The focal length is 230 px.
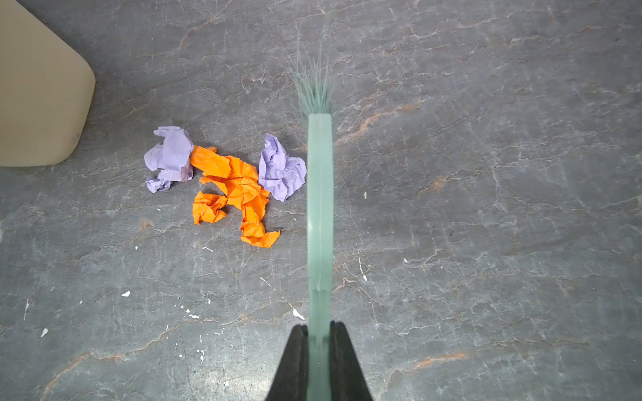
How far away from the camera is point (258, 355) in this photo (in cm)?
25.5

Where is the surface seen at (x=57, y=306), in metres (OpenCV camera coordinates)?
(-0.343, 0.130, 0.296)

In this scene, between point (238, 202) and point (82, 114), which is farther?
point (82, 114)

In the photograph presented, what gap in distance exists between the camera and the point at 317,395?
0.074 m

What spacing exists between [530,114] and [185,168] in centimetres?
42.1

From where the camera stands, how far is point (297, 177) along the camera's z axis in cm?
28.8

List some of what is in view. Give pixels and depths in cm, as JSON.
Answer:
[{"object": "table", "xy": [497, 247], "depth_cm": 25.3}, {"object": "brush", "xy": [320, 211], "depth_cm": 8.4}]

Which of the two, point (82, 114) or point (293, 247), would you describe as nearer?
point (293, 247)

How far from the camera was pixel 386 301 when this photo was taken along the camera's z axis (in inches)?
9.95

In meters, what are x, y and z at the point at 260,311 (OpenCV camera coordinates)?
(-0.070, 0.120, 0.265)

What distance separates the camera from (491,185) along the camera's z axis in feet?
0.879

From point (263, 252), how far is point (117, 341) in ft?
0.667

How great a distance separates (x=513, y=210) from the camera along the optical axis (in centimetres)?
25.9

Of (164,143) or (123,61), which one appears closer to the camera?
(164,143)

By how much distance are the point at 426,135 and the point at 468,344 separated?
219 millimetres

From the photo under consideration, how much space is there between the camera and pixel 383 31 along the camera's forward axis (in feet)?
1.095

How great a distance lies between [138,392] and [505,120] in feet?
1.707

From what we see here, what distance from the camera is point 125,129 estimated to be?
0.348 meters
